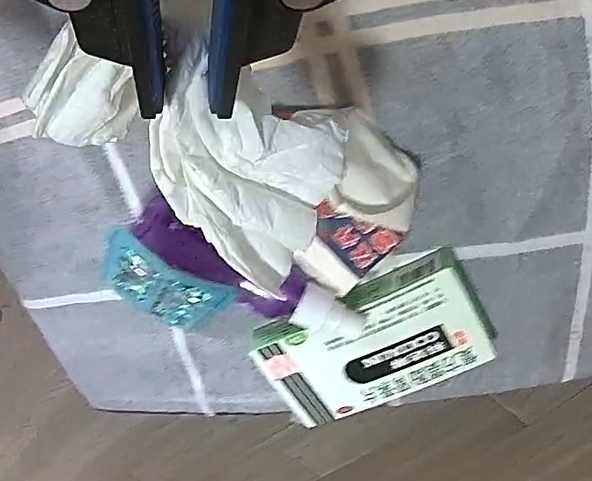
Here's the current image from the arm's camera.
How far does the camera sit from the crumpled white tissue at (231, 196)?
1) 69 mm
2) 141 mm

2)

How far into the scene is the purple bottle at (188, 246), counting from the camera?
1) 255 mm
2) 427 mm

1)

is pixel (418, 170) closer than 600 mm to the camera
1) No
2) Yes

2)

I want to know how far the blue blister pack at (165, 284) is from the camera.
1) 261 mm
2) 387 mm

1)

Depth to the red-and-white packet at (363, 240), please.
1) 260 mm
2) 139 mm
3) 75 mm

1)

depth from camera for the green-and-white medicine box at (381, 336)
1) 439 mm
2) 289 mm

2)

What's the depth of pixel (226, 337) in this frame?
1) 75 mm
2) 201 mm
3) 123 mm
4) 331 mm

4)

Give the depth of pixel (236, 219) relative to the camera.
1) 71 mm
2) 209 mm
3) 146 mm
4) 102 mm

3)

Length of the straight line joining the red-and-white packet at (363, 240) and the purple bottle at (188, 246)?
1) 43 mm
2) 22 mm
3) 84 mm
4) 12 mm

3)

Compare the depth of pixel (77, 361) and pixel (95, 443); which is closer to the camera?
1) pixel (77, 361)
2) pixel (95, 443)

1)

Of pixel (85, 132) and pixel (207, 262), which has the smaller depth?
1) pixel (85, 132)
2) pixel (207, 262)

1)

